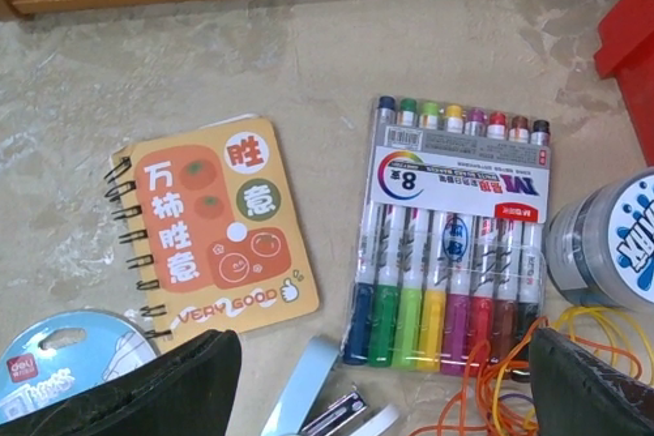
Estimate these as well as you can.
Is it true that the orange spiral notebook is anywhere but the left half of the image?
No.
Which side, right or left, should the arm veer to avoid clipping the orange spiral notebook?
Right.
